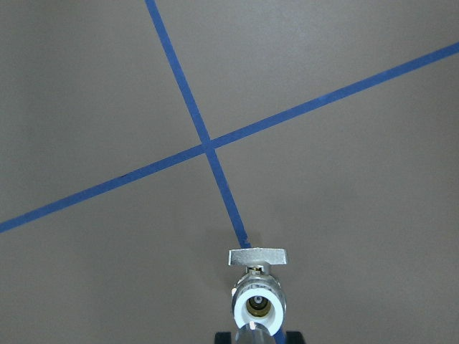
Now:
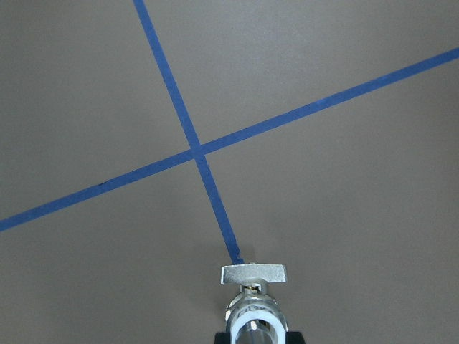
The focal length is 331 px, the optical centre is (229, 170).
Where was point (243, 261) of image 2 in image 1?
[250, 245]
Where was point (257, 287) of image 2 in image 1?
[260, 268]
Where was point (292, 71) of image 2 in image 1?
[296, 69]
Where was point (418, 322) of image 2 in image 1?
[411, 303]
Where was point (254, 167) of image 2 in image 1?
[260, 160]
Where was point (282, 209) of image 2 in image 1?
[286, 199]
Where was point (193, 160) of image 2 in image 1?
[204, 154]
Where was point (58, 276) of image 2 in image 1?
[86, 258]
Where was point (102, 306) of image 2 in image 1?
[125, 284]
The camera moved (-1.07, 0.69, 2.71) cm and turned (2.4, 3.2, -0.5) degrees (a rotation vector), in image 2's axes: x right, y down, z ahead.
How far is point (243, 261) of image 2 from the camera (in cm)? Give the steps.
Match in image 1: (250, 245)
Lens distortion: small
Without the rotation = (250, 245) rotated by (-2.4, -3.2, 0.5) degrees = (231, 260)
Parallax in x = 231 - 243 = -12 px
Pixels from centre = 231 - 229 = 2 px
Depth = (focal length * move right - pixels from centre * move ahead) / parallax = (331 * (-1.07) - 2 * 2.71) / (-12) = (-354.17 - 5.42) / (-12) = -359.59 / (-12) = 30.0 cm
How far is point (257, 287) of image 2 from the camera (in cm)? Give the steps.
Match in image 1: (260, 268)
Lens distortion: small
Without the rotation = (260, 268) rotated by (-2.4, -3.2, 0.5) degrees = (241, 283)
Parallax in x = 241 - 257 = -16 px
Pixels from centre = 241 - 229 = 12 px
Depth = (focal length * move right - pixels from centre * move ahead) / parallax = (331 * (-1.07) - 12 * 2.71) / (-16) = (-354.17 - 32.52) / (-16) = -386.69 / (-16) = 24.2 cm
